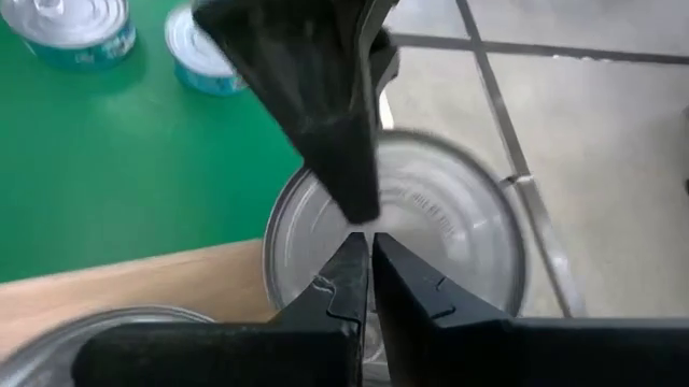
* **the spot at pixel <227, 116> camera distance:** 0.32 m
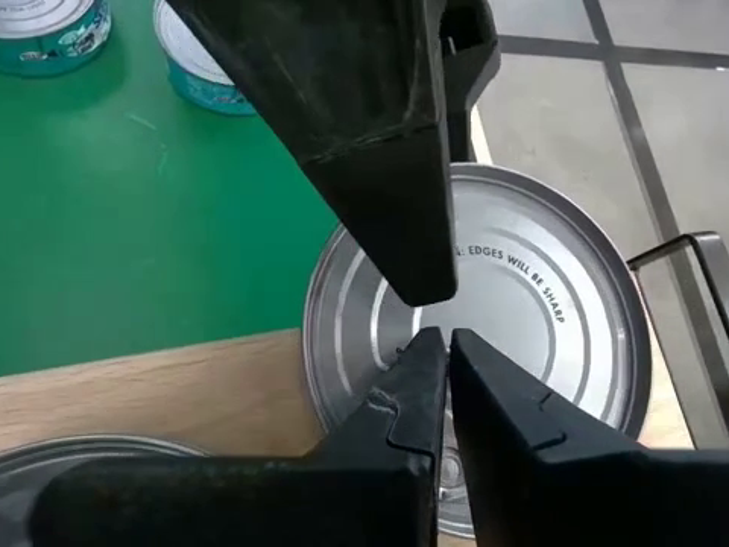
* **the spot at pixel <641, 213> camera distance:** 1.44 m
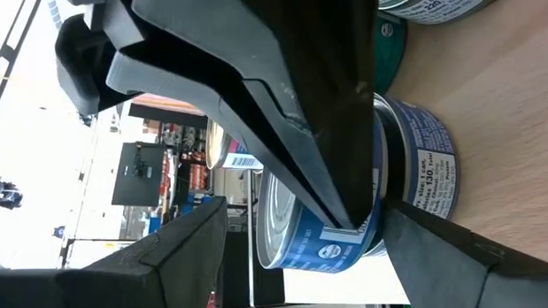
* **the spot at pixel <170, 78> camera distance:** 0.08 m
